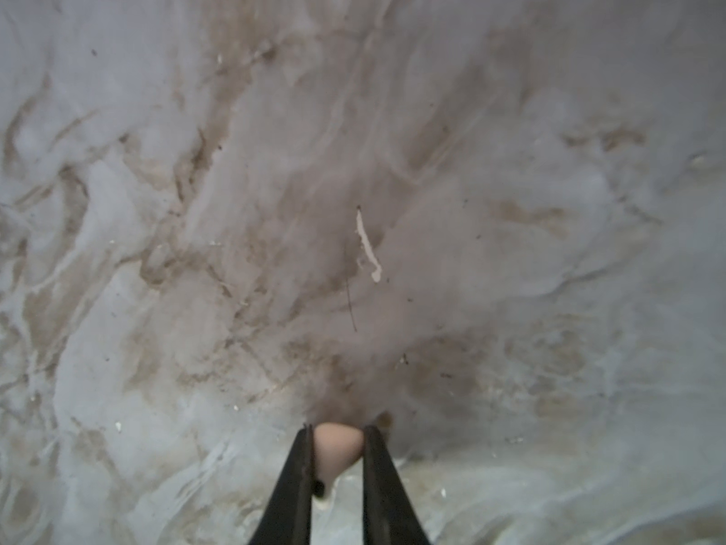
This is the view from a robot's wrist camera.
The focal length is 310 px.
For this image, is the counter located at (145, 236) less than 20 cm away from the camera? yes
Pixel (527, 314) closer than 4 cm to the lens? no
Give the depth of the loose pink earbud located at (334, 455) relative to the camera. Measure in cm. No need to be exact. It's about 9 cm away.
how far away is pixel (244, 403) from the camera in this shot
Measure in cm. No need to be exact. Pixel (244, 403) sits about 10 cm away.
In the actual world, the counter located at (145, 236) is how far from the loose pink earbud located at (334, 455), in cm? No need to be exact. roughly 8 cm
